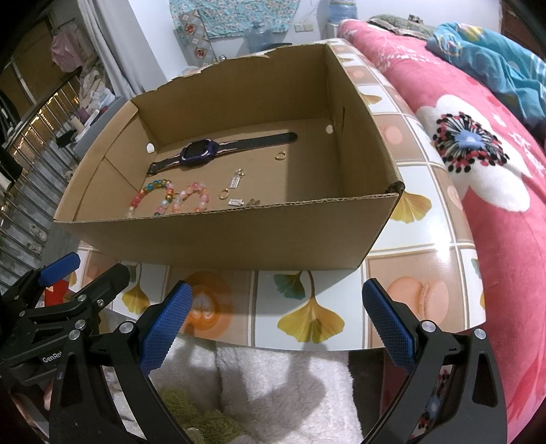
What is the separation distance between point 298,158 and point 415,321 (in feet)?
0.682

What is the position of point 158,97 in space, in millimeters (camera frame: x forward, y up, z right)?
(237, 183, -169)

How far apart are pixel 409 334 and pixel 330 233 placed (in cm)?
6.2

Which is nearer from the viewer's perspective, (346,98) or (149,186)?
(346,98)

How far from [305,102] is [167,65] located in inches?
75.71

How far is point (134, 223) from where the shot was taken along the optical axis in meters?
0.109

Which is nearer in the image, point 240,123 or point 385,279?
point 385,279

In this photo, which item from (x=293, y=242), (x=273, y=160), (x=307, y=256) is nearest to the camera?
(x=293, y=242)

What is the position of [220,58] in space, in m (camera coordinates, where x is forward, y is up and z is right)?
(1.604, 1.640, -0.535)

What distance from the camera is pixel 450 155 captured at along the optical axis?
0.200 meters

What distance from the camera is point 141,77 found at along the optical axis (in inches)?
50.57

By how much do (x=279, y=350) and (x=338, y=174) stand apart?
0.180m

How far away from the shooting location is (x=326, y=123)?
0.258 meters

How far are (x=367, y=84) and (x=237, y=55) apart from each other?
202.3cm

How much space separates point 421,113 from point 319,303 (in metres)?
0.328

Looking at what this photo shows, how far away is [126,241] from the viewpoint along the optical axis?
0.146m

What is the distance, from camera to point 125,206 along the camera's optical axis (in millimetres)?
250

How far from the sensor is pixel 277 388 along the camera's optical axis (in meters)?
0.141

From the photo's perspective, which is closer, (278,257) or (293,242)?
(293,242)

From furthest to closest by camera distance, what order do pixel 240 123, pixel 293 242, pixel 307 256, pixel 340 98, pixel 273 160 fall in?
pixel 240 123 → pixel 273 160 → pixel 340 98 → pixel 307 256 → pixel 293 242

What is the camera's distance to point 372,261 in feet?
0.544

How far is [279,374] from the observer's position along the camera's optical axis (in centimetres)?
14.5

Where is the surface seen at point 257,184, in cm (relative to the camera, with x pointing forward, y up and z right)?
(22.9, 4.1, -1.7)
